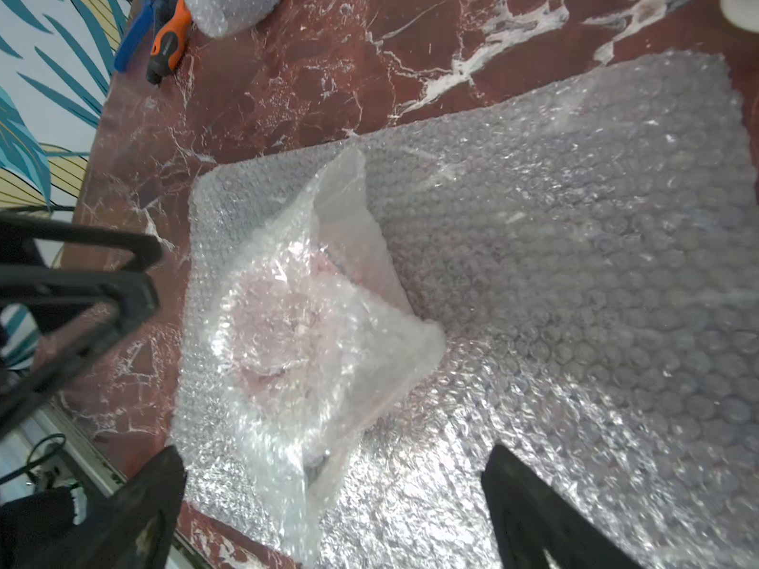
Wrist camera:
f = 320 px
Is the unpinned bubble wrap at <564, 209> located at the right of the gripper, in this picture? (yes/no)
Yes
fingertips to the unpinned bubble wrap at <564, 209>, forward component along the approach axis only?
It's 12.5 centimetres.
Quick one: in the hand's frame, is the unpinned bubble wrap at <564, 209> up or down from the tool line, and how far?
Roughly 3.7 centimetres up.
